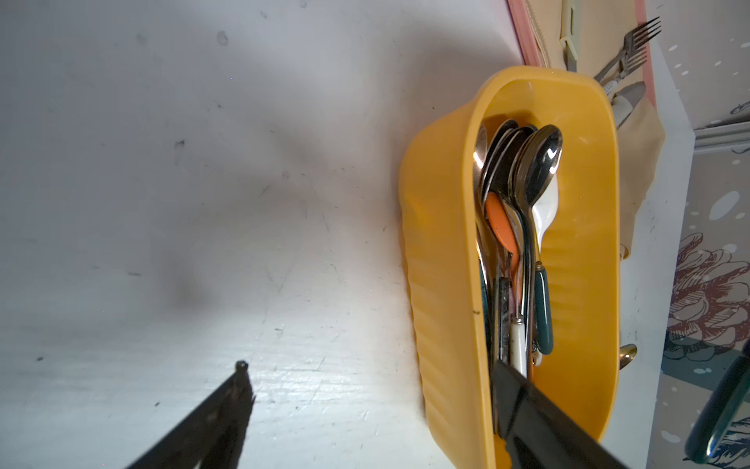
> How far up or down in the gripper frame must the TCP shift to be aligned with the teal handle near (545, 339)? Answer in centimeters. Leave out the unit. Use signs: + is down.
10.0
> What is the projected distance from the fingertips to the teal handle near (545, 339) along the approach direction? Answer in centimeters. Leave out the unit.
10.6
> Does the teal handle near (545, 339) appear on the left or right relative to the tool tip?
right
